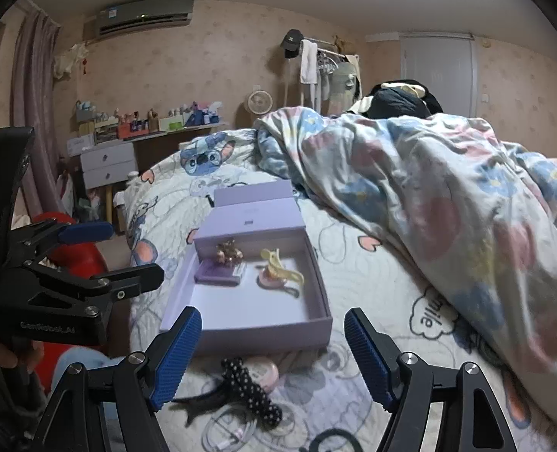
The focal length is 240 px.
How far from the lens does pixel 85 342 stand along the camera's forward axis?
0.073m

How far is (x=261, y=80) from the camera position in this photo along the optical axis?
192.1cm

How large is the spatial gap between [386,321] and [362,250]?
0.175 m

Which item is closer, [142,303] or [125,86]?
[142,303]

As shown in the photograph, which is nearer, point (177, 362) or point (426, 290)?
point (177, 362)

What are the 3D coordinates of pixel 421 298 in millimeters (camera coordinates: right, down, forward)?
(257, 123, 352)

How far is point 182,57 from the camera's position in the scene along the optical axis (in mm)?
1513

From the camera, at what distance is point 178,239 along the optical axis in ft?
1.704

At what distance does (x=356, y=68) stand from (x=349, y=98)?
28.7 centimetres

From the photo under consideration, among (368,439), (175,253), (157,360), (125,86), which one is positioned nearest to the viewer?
(157,360)

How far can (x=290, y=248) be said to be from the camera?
0.463 meters

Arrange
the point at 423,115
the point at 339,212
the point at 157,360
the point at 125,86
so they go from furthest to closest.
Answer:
the point at 125,86 → the point at 423,115 → the point at 339,212 → the point at 157,360

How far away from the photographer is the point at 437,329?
0.935 ft

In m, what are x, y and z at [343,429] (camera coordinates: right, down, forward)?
(0.077, 0.232, 0.189)

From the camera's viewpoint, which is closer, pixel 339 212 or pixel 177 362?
pixel 177 362

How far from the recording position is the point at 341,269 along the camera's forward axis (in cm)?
41.4

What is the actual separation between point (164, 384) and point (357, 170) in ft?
2.033

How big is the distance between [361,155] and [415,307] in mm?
402

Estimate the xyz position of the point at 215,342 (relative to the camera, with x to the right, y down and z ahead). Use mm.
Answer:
(-80, 145, 263)

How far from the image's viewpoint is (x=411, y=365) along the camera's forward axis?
0.209 feet

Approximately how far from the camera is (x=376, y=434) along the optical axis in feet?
0.569

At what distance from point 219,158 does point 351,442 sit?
38.20 inches

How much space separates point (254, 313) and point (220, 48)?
7.247ft
